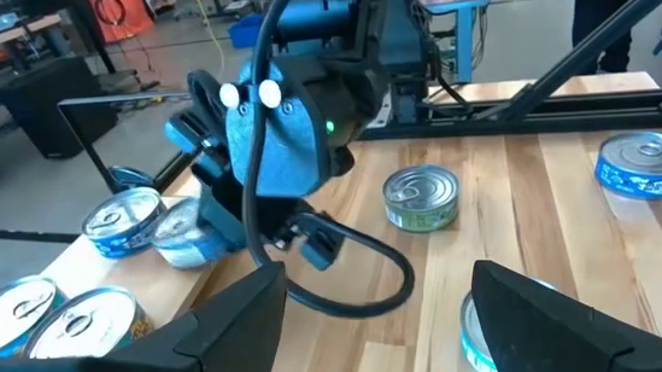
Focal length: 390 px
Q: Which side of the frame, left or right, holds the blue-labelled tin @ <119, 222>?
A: left
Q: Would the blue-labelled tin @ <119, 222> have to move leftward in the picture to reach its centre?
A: no
